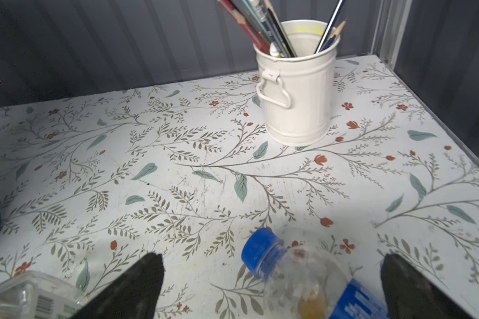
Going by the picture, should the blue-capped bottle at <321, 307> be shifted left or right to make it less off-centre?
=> left
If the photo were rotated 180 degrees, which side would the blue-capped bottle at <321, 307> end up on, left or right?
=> left
